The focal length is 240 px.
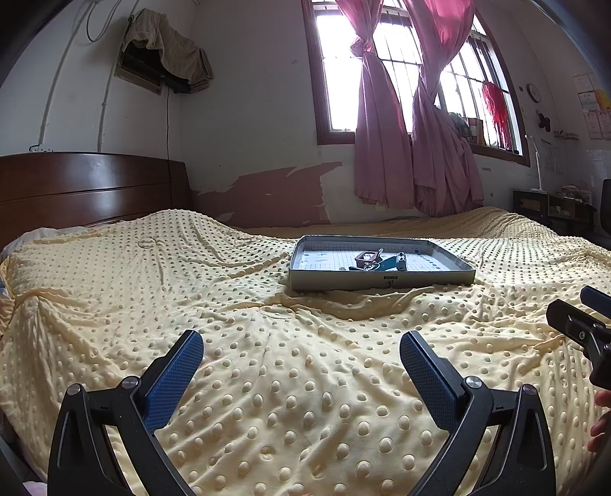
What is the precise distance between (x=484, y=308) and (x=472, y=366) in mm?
158

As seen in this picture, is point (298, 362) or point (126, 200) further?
point (126, 200)

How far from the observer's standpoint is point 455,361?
0.168 metres

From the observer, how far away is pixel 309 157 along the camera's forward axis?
4.270 ft

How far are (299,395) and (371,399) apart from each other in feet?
0.189

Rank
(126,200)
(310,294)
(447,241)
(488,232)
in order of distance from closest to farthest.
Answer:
(310,294) < (447,241) < (126,200) < (488,232)

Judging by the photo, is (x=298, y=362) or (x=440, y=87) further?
(x=440, y=87)

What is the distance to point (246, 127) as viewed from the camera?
1262 mm

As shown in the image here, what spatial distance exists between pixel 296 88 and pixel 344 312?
1.450 metres

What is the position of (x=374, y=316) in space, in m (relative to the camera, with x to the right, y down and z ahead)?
(0.105, 0.073, 0.325)

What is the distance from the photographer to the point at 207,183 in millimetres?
1378

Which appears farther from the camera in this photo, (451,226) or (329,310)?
(451,226)

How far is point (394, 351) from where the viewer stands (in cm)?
22.4

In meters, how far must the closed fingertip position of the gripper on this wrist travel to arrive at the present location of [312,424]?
0.085

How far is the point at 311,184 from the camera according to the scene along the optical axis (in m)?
1.349

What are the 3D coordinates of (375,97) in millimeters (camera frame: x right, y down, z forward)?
(439, -1013, 1091)

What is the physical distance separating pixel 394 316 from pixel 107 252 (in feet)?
1.961

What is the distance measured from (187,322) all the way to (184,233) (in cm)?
40.6

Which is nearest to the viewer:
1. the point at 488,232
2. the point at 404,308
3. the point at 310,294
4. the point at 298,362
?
the point at 298,362

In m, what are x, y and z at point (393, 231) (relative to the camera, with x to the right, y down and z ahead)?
(0.489, -0.187, 1.176)

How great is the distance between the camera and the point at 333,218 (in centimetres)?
139.3

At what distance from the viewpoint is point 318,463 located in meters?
0.114

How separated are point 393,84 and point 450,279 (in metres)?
1.437

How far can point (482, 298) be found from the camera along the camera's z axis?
0.916 feet

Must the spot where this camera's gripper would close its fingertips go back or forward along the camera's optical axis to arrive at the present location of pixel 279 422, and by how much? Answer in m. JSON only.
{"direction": "forward", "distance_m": 0.022}

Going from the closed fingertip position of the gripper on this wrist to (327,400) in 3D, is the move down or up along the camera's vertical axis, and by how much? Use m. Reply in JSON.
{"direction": "down", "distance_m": 0.070}

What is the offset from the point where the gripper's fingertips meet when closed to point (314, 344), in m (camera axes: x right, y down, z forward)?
(0.013, 0.050, 0.114)
